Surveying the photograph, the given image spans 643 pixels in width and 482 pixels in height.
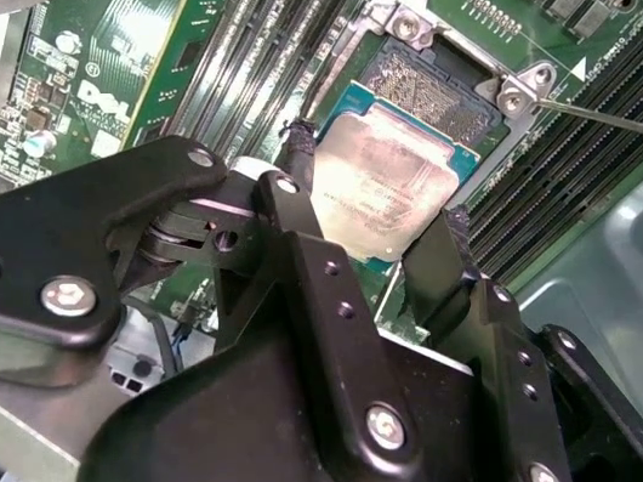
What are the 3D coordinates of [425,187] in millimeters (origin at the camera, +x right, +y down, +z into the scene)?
(31, -16, 143)

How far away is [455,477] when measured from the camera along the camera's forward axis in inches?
2.74

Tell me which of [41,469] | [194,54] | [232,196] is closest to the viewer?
[41,469]

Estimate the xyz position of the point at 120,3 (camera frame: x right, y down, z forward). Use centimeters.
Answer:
(-6.9, -8.2, 16.3)

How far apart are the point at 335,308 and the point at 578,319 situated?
0.15 meters

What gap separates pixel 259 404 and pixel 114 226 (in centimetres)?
3.7

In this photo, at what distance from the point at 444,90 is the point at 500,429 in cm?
12.7

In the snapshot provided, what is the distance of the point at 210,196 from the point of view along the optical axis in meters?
0.10

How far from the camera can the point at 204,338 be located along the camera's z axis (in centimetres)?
27.5

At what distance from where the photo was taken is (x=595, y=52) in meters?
0.16

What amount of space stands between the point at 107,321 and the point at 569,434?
9.3 cm

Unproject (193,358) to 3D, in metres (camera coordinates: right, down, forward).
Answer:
(-0.074, 0.068, 0.282)

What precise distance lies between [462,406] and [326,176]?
0.256 ft

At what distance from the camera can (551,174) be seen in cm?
18.2

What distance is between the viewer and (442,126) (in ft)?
0.58

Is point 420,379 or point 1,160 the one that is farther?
point 1,160

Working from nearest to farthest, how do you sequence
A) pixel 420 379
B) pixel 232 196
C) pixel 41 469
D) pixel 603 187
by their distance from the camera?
1. pixel 41 469
2. pixel 420 379
3. pixel 232 196
4. pixel 603 187

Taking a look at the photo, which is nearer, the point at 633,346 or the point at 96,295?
the point at 96,295

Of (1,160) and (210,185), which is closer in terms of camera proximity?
(210,185)

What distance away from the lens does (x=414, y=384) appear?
0.08m

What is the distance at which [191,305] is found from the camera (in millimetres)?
241

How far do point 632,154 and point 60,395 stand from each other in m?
0.20

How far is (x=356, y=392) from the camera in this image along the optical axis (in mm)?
64
